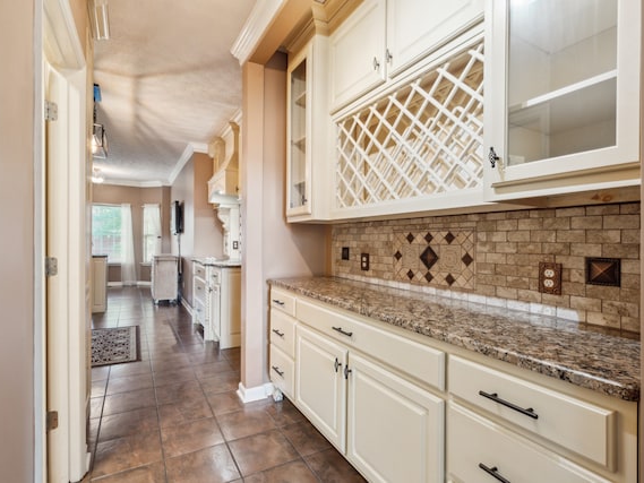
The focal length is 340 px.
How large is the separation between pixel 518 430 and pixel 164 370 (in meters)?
2.90

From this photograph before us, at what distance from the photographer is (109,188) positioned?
8.18 m

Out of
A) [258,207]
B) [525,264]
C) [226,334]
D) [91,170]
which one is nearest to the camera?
[525,264]

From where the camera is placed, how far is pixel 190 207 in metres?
5.49

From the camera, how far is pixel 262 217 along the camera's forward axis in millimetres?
2473

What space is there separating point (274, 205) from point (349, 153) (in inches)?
29.7

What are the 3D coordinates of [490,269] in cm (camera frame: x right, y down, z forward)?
(77, 13, 156)

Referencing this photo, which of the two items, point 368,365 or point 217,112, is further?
point 217,112

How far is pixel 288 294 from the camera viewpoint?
219cm

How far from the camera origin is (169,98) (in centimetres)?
347

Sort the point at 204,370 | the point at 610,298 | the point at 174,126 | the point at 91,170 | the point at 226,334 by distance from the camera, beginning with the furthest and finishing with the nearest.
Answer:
the point at 174,126, the point at 226,334, the point at 204,370, the point at 91,170, the point at 610,298

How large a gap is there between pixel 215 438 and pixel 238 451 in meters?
0.20

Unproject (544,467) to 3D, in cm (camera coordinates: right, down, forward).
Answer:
(56, 57, 86)

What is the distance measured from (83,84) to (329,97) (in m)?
1.33

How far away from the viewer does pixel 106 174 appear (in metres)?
7.45

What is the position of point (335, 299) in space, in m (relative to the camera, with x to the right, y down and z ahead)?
(0.07, 0.29, 1.69)

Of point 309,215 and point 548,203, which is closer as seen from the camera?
point 548,203

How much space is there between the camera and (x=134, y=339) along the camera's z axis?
382 centimetres

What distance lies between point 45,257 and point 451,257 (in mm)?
1936

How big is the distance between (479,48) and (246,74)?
175 cm

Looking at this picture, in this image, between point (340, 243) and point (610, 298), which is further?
point (340, 243)

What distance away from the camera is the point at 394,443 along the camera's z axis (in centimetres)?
133

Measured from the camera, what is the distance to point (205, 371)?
9.73 feet
